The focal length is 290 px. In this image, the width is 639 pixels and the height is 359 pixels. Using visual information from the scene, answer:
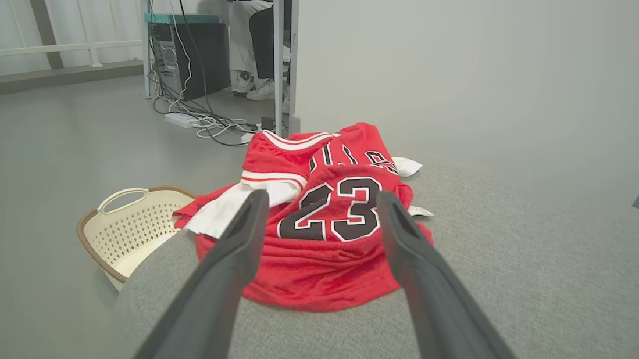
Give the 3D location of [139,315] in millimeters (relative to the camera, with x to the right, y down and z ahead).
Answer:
(-139, 105, 221)

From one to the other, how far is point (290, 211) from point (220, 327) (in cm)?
23.6

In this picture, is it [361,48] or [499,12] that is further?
[361,48]

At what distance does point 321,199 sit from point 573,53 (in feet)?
2.22

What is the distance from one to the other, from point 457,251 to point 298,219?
15.6cm

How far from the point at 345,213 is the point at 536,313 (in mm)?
180

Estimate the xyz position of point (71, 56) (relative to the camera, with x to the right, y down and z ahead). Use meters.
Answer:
(-1.668, -0.827, 1.907)

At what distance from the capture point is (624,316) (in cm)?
20.7

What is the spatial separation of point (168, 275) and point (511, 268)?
0.31 m

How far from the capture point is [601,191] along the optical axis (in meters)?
0.64

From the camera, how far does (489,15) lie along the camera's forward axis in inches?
25.02

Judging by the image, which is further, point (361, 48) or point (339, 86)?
point (339, 86)

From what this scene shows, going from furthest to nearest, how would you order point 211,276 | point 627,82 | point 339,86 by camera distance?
point 339,86 → point 627,82 → point 211,276

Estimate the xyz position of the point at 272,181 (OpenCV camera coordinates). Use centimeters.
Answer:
(-5.6, 0.3, 34.5)

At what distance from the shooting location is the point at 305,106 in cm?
104.6

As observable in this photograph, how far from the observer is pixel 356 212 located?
290 mm

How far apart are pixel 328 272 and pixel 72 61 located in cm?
255.1

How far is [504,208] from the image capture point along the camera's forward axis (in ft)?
1.05

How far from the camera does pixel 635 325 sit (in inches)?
7.89

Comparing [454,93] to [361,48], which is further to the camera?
[361,48]

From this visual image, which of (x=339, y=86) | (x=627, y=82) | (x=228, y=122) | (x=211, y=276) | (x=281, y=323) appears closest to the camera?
(x=211, y=276)

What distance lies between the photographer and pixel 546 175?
66.8cm

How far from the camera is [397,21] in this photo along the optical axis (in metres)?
0.76
